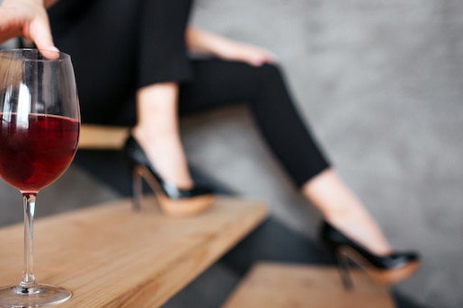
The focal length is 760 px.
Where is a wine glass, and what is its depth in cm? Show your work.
Position in the image: (29, 145)
Opposite edges: (27, 306), (32, 49)
Size in pixels = √((32 − 27)² + (306 − 49)²) = 257 px
Actual size ≈ 24.4 cm
Distance = focal length × actual size / size in pixels = 760 × 24.4 / 257 = 72.2 cm
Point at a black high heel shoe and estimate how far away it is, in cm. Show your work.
Position in the image: (367, 259)
Opposite edges: (320, 237), (411, 275)
Size in pixels = √((411 − 320)² + (275 − 237)²) = 99 px
Actual size ≈ 18.0 cm
Distance = focal length × actual size / size in pixels = 760 × 18.0 / 99 = 138.2 cm
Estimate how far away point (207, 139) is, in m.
1.948
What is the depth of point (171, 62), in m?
1.332
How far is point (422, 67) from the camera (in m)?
1.742
